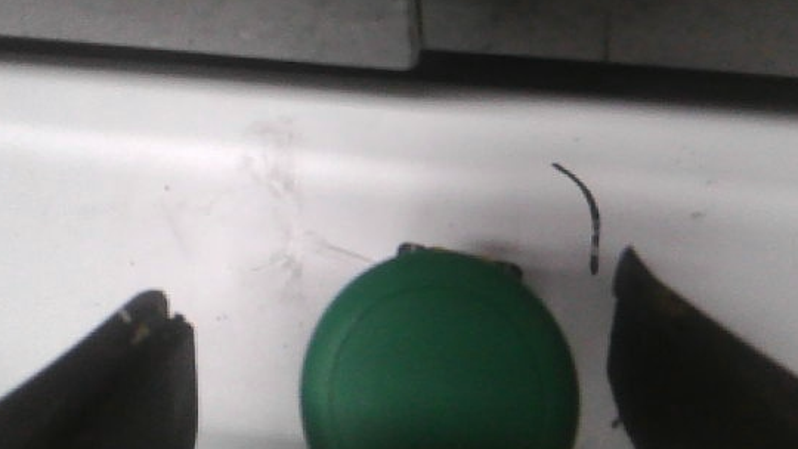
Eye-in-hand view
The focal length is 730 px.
what's the side-to-side gap from the fingers to the green button
No need to be exact.

5mm right

